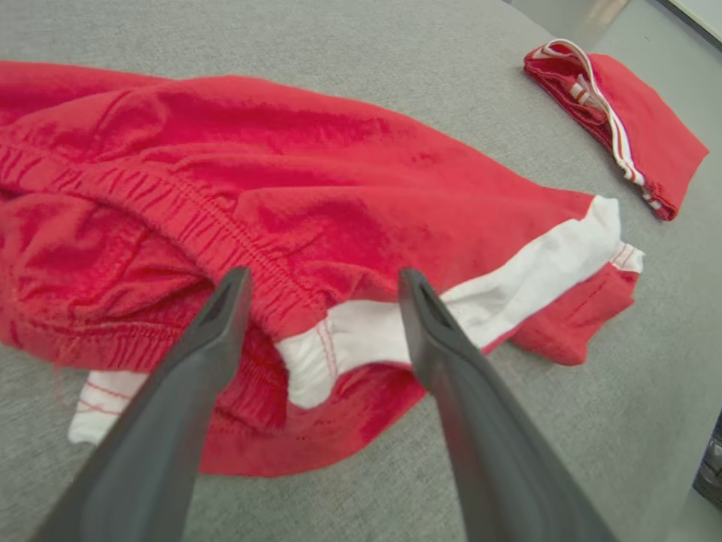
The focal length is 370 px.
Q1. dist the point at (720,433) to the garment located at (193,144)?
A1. 34.1 centimetres

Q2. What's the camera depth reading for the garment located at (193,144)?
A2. 12.4 centimetres

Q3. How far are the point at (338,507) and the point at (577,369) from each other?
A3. 14.5 centimetres

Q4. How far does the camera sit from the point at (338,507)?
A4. 12.5 centimetres

